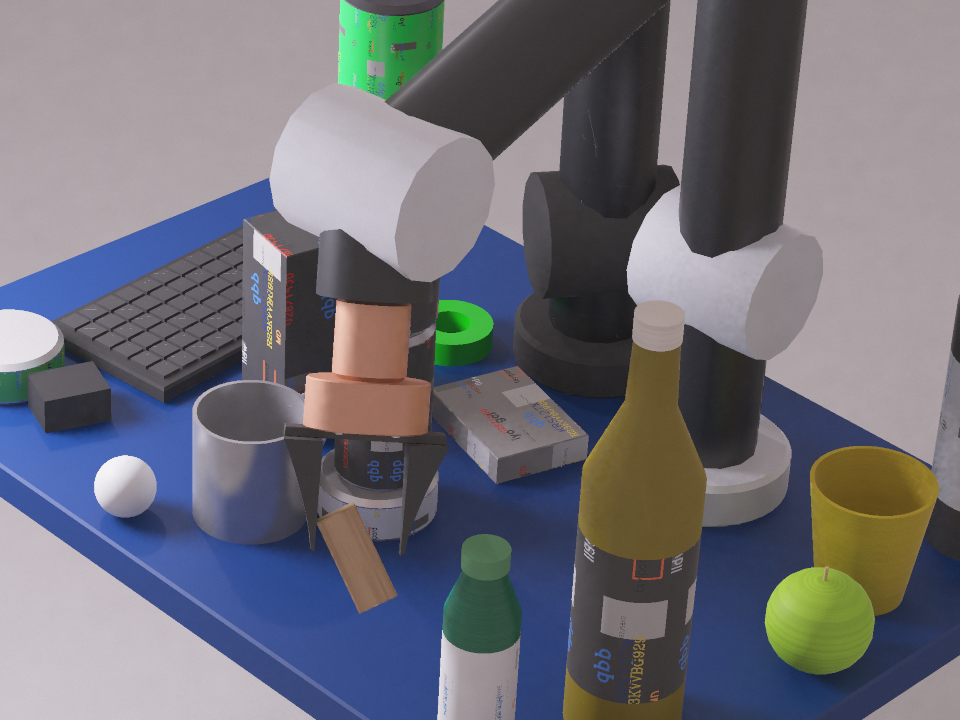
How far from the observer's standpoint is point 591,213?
2.201 m

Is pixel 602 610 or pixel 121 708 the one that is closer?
pixel 602 610

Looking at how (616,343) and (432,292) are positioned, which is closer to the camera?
(432,292)

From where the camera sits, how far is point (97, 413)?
86.35 inches

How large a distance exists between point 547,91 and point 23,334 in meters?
0.567

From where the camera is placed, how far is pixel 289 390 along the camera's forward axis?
209.4 cm

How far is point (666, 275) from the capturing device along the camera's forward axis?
2.055 meters

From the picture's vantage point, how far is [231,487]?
80.92 inches

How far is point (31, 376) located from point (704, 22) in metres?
0.573

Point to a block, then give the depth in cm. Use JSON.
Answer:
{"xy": [69, 397], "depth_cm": 217.5}

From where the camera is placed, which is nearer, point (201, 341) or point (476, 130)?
point (476, 130)

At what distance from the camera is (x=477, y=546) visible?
1829 millimetres

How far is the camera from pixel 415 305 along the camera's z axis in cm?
200.3

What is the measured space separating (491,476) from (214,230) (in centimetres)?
40.8

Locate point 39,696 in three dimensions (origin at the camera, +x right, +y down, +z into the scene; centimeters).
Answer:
(-42.0, 32.1, 289.0)

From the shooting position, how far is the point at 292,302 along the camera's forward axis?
212.2 centimetres

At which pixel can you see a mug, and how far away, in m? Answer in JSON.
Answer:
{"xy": [246, 462], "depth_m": 2.043}

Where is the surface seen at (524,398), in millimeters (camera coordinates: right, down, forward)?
(32, 28, 2213)

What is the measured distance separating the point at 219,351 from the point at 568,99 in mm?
326
